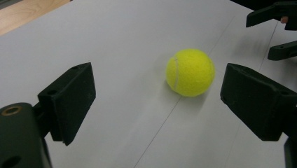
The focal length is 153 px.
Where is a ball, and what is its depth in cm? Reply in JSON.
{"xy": [190, 72], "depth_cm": 18.6}
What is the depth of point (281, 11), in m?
0.25
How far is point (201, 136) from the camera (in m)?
0.20
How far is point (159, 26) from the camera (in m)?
0.31
